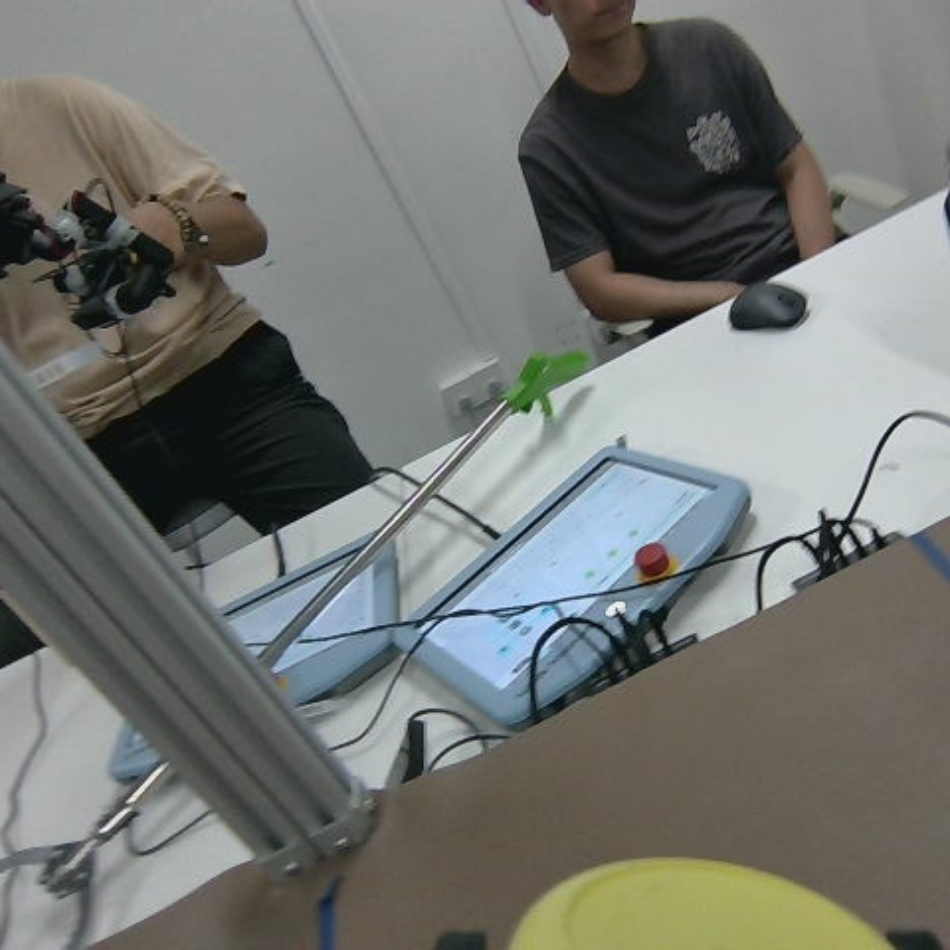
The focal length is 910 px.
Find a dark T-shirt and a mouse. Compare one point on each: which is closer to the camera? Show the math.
Dark T-shirt: pixel (654, 173), depth ≈ 158.1 cm
Mouse: pixel (764, 305), depth ≈ 110.6 cm
Comparison: 110.6 < 158.1
Closer: mouse
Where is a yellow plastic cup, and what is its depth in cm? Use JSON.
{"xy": [650, 901], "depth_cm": 17.4}
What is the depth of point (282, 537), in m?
1.184
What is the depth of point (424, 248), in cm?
229.1
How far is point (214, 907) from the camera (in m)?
0.545
